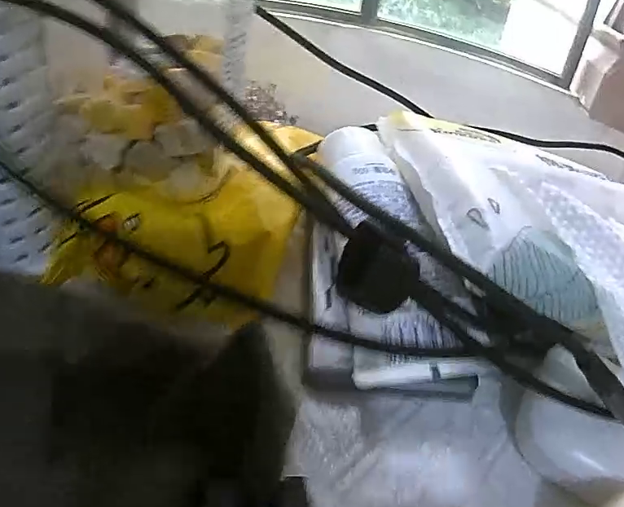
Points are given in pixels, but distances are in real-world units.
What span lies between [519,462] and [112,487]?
13.1 centimetres

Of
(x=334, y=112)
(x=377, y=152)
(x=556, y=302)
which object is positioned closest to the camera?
(x=556, y=302)

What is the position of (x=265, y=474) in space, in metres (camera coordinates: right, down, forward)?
(-0.011, 0.056, 0.118)

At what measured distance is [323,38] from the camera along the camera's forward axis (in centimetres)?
154.6

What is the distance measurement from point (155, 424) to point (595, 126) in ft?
5.893

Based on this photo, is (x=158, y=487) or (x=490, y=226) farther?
(x=490, y=226)

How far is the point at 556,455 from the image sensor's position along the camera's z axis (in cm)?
14.0

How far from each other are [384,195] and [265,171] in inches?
3.08

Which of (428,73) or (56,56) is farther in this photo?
(428,73)

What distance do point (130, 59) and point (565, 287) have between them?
141 millimetres

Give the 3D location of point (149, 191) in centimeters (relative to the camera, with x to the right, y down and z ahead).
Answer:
(-5.5, -2.3, 16.6)

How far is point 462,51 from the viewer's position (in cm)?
160.4

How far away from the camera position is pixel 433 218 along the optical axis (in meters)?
0.166

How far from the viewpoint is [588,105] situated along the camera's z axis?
149.6 centimetres

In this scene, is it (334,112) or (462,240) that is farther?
(334,112)

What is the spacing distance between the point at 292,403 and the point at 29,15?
15.6cm

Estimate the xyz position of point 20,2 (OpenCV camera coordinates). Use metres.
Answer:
(-0.080, -0.079, 0.116)

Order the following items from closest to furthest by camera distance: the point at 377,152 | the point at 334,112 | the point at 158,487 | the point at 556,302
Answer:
the point at 158,487 < the point at 556,302 < the point at 377,152 < the point at 334,112

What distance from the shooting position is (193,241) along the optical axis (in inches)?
6.21

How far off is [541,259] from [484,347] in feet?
0.109

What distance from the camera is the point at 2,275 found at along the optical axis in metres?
0.147

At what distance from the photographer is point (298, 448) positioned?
144 mm

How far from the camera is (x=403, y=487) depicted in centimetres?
13.8
